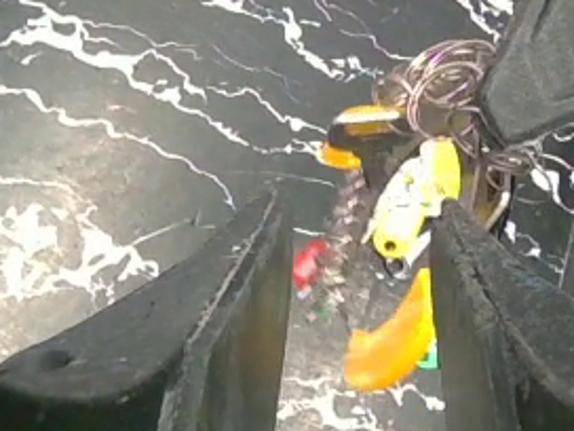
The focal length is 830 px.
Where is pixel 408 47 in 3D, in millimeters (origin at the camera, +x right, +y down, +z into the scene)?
(72, -100, 483)

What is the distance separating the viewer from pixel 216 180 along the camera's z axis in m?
0.435

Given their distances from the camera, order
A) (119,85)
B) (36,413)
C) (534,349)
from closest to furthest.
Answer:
(36,413) → (534,349) → (119,85)

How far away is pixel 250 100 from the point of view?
450 millimetres

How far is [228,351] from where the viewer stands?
0.272ft

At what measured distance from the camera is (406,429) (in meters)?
0.429

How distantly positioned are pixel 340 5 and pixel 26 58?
17.7 centimetres

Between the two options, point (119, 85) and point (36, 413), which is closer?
point (36, 413)

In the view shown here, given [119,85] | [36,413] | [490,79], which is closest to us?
[36,413]

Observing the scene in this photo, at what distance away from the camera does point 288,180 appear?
0.444 m

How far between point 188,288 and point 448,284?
0.034 m

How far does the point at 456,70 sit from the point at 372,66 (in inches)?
11.39

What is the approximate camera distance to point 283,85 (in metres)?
0.457

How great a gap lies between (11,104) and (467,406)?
1.214 ft

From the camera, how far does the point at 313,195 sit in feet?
1.463

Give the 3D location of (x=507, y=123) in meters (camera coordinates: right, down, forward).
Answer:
(0.045, -0.019, 0.167)

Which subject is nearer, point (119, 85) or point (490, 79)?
point (490, 79)

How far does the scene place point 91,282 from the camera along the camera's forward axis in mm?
409

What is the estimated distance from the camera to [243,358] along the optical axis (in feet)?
0.298

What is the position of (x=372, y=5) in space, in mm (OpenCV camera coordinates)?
(51, -125, 484)

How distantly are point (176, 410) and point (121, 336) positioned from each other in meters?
0.025

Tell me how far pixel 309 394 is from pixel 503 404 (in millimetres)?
363
